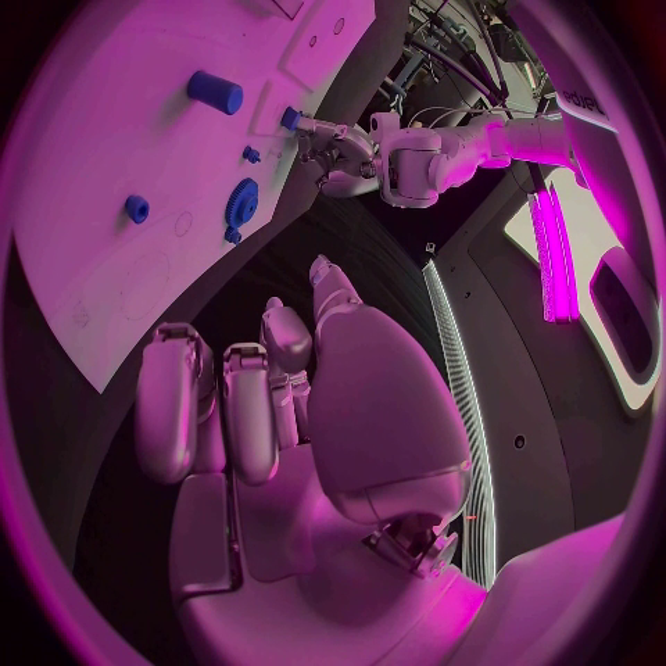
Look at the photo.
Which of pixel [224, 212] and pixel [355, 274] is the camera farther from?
Pixel [355, 274].
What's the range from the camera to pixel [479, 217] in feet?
About 6.9 ft.
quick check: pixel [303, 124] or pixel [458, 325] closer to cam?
Pixel [303, 124].
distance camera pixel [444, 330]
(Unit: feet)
About 7.2 ft.
